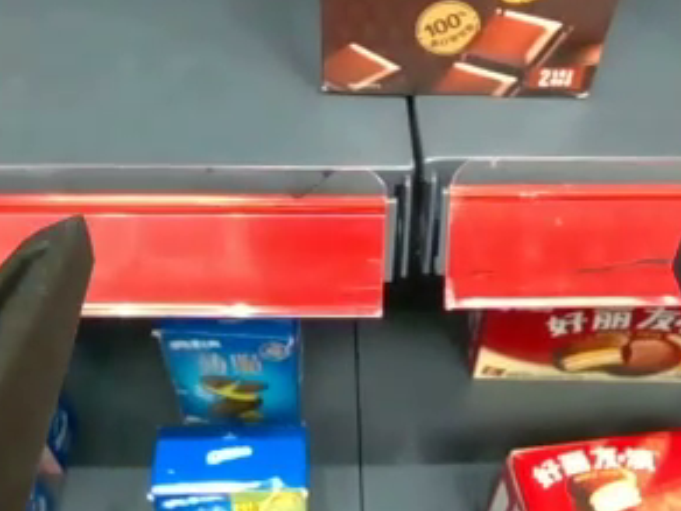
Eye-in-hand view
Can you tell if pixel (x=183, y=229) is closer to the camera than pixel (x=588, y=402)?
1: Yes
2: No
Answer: 1
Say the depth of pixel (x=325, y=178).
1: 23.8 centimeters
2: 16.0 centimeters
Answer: 1
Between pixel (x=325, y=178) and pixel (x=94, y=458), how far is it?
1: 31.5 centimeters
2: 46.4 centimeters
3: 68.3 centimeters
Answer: 2
